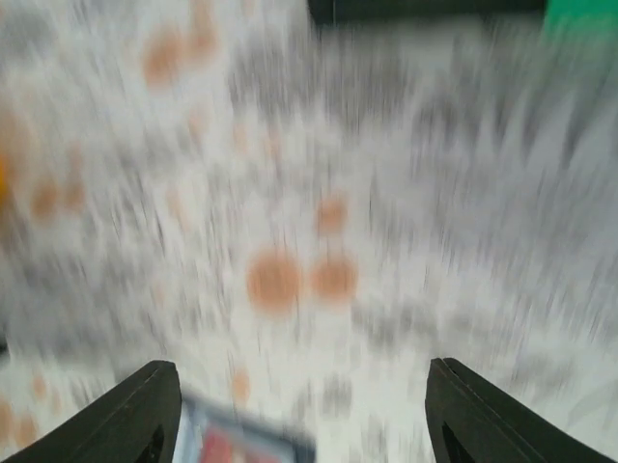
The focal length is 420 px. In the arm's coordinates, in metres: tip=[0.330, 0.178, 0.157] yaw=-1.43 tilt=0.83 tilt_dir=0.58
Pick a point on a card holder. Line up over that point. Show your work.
Card holder: pixel (240, 445)
Spot straight below the gripper: (423, 367)
Gap right in the picture ≈ -0.111 m
Gap up in the picture ≈ -0.046 m
Picture right, in the arm's axes = (cos(yaw), sin(yaw)) = (cos(-1.43), sin(-1.43)) = (0.140, -0.990)
Picture up, in the arm's axes = (-sin(yaw), cos(yaw)) = (0.990, 0.140)
Move = gap right × picture right + gap up × picture up = -0.111 × (0.140, -0.990) + (-0.046) × (0.990, 0.140) = (-0.061, 0.103) m
New position = tip + move = (0.330, 0.178) + (-0.061, 0.103) = (0.269, 0.281) m
Length of the move = √((-0.061)² + 0.103²) = 0.120 m
Lined up before the move (within 0.02 m)? 0.120 ≥ 0.02, so no
